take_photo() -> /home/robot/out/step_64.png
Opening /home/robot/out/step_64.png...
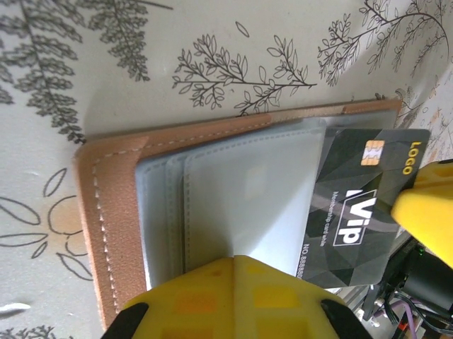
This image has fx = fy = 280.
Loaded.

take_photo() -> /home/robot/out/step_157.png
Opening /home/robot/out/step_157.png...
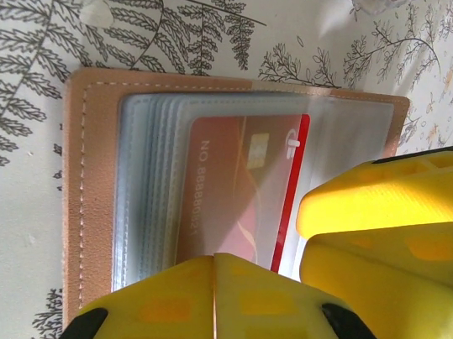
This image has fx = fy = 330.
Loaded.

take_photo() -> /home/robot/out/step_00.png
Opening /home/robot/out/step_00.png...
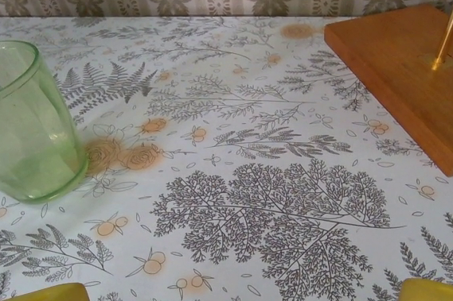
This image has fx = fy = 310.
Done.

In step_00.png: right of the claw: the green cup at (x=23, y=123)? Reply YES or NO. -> NO
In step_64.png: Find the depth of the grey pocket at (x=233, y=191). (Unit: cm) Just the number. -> 8.5
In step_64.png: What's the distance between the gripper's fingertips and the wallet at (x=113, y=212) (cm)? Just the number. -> 4.8
